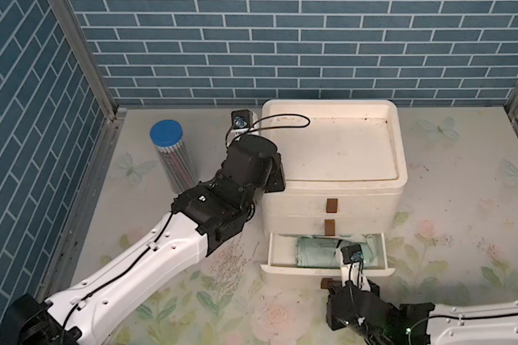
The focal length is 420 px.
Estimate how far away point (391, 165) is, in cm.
80.5
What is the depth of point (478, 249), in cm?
95.9
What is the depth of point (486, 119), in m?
1.23
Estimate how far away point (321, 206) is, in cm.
80.1
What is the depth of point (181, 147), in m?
0.93
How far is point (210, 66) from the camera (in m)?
1.16
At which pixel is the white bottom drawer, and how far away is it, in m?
(283, 253), 0.942 m
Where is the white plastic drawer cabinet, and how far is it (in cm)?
(344, 160), 81.4 cm
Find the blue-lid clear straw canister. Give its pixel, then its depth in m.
(167, 134), 0.903 m
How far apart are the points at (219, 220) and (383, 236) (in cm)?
45.7
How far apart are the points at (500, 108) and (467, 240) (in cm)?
47.5
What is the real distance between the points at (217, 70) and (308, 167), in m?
0.51
